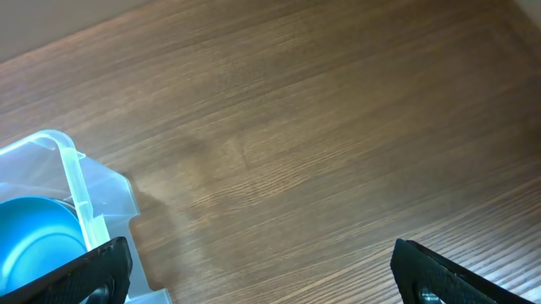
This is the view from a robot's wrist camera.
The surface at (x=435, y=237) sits thirty-five centimetres from the camera.
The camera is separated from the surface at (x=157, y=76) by forty-three centimetres.
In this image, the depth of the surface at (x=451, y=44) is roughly forty-two centimetres.
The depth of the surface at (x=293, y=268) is thirty-four centimetres.
